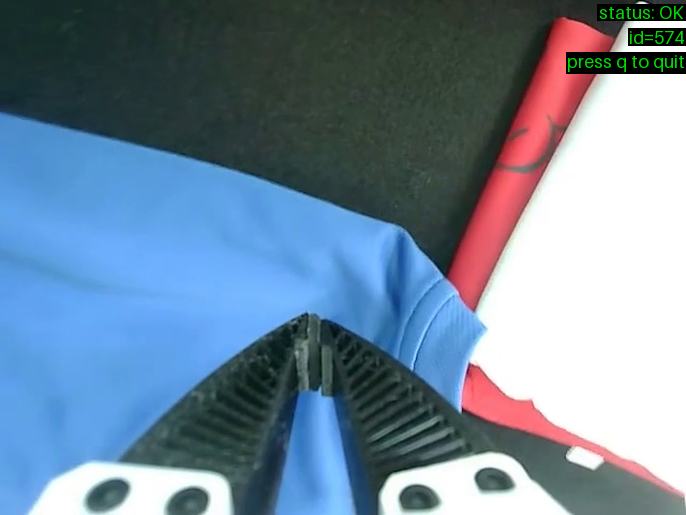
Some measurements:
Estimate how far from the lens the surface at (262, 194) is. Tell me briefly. Somewhere near 18.7 cm.
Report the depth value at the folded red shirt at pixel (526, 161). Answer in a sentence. I'd estimate 19.1 cm.
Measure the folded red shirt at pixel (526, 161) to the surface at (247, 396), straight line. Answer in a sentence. That's roughly 14.6 cm.
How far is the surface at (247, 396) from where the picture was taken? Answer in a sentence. I'd estimate 9.8 cm.
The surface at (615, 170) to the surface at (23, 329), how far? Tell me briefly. Looks like 22.9 cm.
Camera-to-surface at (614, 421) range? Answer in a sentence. The surface at (614, 421) sits about 18.5 cm away.
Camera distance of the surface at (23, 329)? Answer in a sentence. The depth is 18.4 cm.
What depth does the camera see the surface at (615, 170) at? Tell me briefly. Close to 18.2 cm.
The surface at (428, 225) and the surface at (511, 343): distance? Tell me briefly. Approximately 5.5 cm.
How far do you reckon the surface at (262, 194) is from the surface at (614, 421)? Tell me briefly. Close to 15.9 cm.
